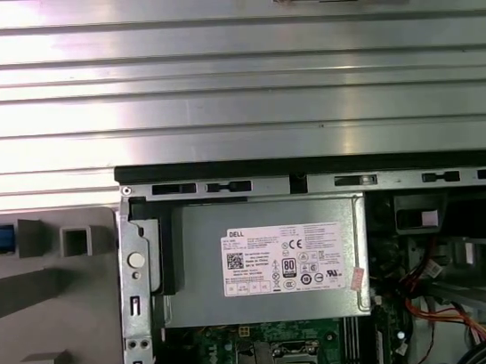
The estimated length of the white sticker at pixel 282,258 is 8 centimeters.
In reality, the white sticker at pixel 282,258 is 4 centimeters wide.
